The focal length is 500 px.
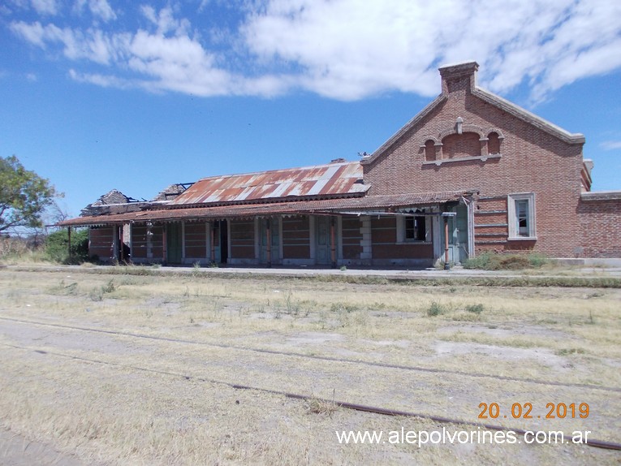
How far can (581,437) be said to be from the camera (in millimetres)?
4119

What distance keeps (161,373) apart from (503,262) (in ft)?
52.4

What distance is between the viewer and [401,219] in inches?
873

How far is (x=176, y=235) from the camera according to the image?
96.5 feet

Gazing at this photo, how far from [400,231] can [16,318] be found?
15.5 m

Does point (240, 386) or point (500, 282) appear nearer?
point (240, 386)

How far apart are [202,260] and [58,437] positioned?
23825mm

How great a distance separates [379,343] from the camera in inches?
313

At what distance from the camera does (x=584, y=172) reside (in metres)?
21.9

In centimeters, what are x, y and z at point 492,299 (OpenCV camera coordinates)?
(471, 171, 1293)

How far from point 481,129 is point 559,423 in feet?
60.3

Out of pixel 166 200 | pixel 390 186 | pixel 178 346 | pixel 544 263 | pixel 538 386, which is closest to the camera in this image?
pixel 538 386

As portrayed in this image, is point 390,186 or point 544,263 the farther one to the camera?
point 390,186

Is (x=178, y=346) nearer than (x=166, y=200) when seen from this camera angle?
Yes

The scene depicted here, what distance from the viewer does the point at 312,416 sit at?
4777 millimetres

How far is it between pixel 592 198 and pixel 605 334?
12.7 metres

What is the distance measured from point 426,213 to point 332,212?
166 inches

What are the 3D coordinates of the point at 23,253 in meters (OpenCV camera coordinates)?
(-21.22, 1.53, 36.86)

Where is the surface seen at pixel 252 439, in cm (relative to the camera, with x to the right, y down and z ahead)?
(-51, 179, 432)

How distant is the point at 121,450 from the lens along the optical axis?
164 inches

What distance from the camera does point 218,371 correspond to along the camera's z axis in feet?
20.9

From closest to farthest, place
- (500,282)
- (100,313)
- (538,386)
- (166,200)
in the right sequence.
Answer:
(538,386) → (100,313) → (500,282) → (166,200)

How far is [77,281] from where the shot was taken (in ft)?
71.2
